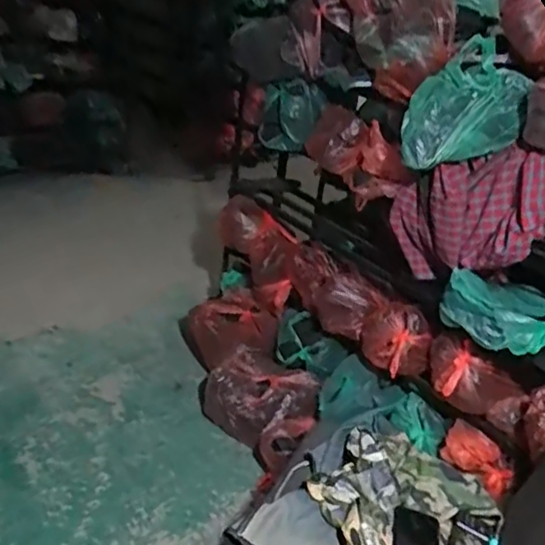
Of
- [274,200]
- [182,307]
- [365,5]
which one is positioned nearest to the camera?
[365,5]

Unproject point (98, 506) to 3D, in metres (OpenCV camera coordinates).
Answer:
(-0.441, 0.593, 1.460)

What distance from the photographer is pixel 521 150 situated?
3.846ft

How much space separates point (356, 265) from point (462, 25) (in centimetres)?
70.1

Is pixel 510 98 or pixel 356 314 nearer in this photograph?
pixel 510 98

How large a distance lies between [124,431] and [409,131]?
1.16 metres

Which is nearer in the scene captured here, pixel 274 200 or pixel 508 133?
pixel 508 133

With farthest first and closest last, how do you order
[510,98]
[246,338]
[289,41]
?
[246,338] → [289,41] → [510,98]

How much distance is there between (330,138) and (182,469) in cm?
101.2

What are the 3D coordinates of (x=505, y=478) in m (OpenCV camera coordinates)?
(0.570, 0.504, 1.405)

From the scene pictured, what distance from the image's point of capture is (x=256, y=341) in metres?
1.95

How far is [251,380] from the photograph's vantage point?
1.71m

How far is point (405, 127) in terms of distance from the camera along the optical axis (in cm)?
122.9

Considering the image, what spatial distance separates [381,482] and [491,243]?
0.58 metres

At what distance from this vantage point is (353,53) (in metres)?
1.47

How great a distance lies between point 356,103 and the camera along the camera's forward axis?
1496 mm

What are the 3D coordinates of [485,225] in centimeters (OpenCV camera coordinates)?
(46.7, -10.3, 126.1)

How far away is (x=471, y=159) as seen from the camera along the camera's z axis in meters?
1.24

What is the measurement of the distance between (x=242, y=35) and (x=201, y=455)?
3.933 feet

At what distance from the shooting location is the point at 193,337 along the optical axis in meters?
1.89

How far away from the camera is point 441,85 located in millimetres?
1210

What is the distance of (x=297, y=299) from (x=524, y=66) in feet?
3.10

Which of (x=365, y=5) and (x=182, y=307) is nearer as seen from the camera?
(x=365, y=5)
